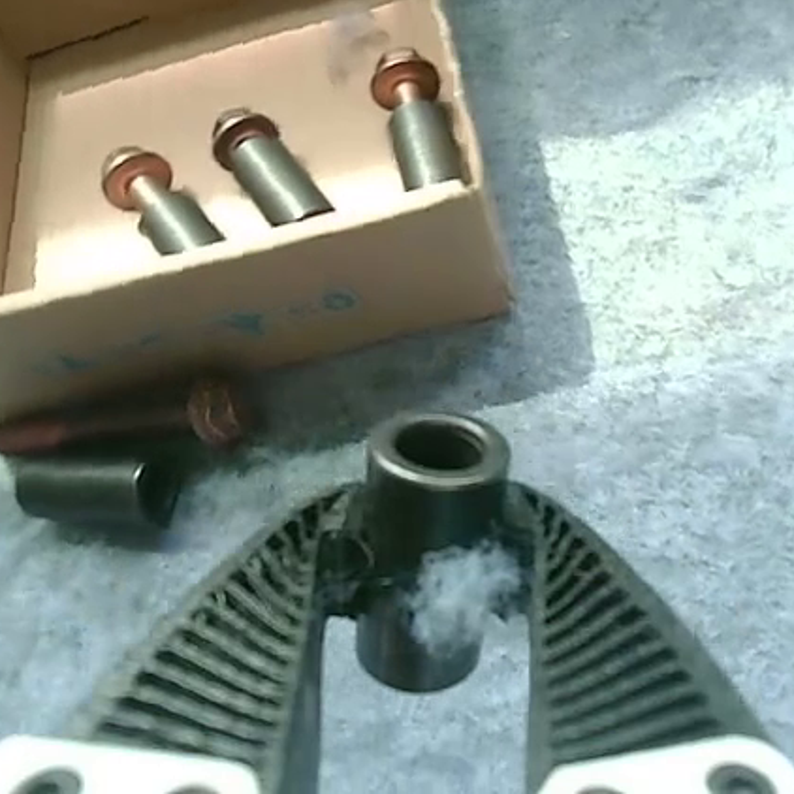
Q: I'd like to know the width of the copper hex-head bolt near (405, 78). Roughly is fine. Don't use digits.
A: two centimetres
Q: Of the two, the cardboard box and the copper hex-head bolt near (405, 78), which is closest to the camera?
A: the copper hex-head bolt
